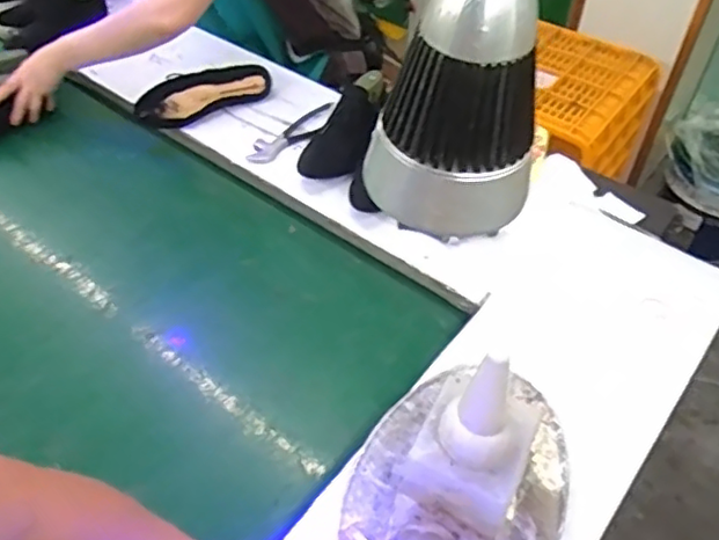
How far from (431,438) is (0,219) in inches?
33.15

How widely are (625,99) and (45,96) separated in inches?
47.99

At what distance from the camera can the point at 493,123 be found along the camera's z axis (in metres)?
0.184

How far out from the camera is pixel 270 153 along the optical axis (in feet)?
3.707

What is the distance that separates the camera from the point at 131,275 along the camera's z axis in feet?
3.380

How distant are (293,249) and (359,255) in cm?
10.2

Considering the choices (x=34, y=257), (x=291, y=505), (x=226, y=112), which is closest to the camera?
(x=291, y=505)

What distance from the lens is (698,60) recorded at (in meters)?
1.994

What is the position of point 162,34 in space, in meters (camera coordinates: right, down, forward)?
(-0.343, -0.409, 1.147)

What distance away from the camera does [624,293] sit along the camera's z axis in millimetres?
948

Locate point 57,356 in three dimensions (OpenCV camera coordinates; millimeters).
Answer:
(-422, 120, 930)

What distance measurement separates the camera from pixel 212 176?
44.75 inches

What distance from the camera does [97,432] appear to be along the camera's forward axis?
85.2 centimetres

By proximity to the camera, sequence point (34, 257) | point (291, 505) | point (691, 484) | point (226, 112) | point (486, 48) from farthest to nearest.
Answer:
point (691, 484)
point (226, 112)
point (34, 257)
point (291, 505)
point (486, 48)

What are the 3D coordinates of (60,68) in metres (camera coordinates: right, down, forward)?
(-0.558, -0.374, 1.217)

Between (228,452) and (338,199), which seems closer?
(228,452)

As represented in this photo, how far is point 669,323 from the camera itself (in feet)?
3.016

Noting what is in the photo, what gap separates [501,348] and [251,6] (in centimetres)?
84.7

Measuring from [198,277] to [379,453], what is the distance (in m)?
0.413

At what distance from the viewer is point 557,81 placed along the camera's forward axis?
1.588 m

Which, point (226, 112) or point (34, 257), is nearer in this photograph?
point (34, 257)

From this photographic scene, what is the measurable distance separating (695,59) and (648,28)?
1.351ft

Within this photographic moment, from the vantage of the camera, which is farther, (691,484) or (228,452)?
(691,484)
